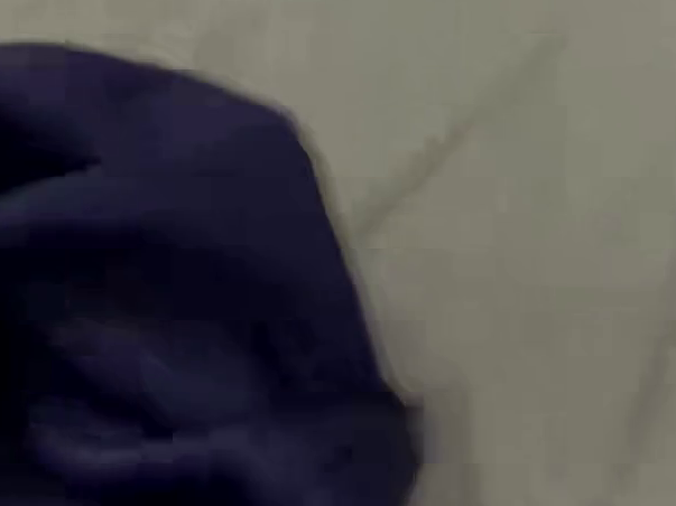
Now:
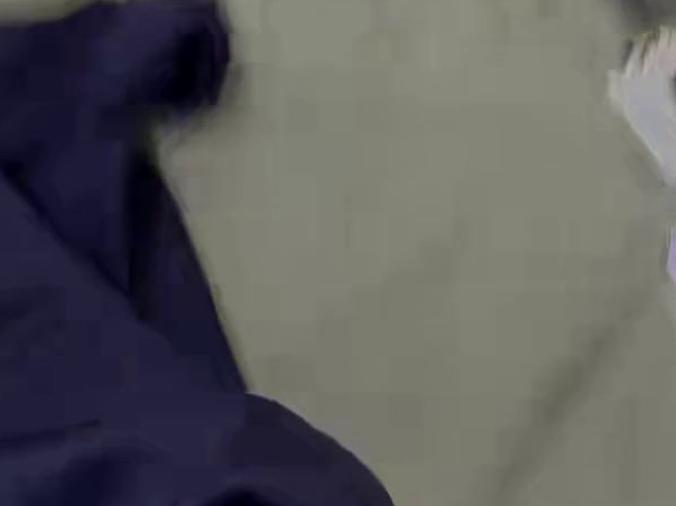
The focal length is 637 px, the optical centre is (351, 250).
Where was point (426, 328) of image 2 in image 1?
[536, 143]
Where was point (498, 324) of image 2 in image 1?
[612, 136]
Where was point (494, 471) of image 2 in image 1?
[649, 299]
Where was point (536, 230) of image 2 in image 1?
[626, 41]
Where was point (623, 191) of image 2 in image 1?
out of view
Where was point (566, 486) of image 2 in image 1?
out of view
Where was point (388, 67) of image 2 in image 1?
out of view
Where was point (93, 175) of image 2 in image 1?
moved
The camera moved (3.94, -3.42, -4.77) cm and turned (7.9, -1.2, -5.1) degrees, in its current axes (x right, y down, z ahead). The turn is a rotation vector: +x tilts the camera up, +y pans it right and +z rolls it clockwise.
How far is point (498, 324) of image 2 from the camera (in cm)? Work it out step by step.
Same point in image 1: (612, 136)
Lens distortion: too large to triangulate
Depth ~ 26.7 cm
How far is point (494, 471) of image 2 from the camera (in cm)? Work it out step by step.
Same point in image 1: (649, 299)
Lens distortion: too large to triangulate
Depth ~ 22.4 cm
